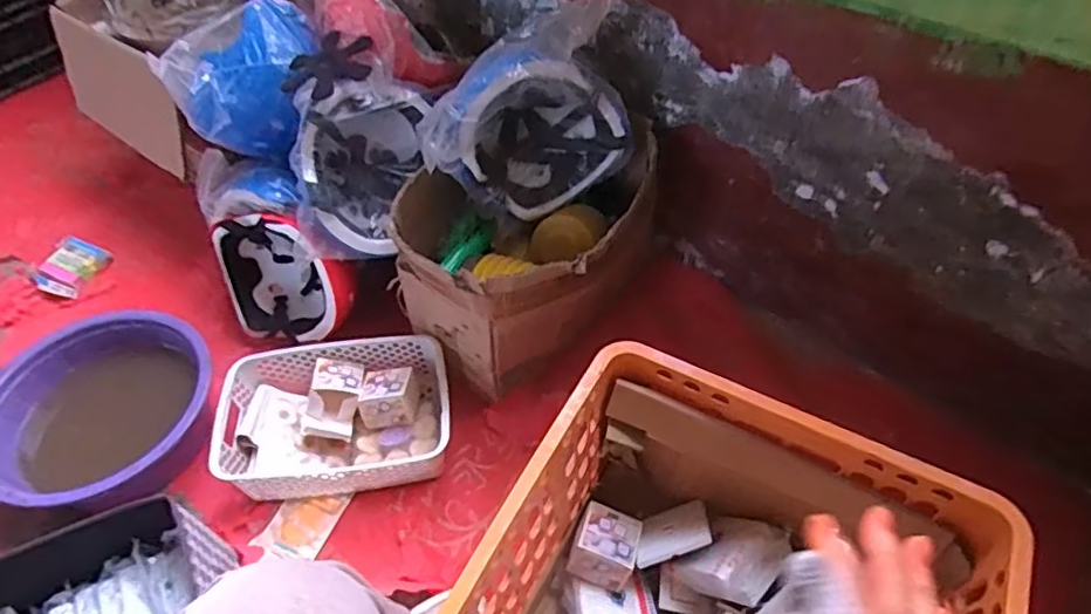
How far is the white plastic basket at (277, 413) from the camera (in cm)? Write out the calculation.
Endpoints: (211, 432), (450, 406)
Physical size ≈ 33.0 cm
Size in the image = √((450 − 211)² + (432 − 406)²) = 240 px
Focal length ≈ 660 px
Distance from the camera = focal length × physical size / size in the image = 660 × 33.0 / 240 = 90.8 cm
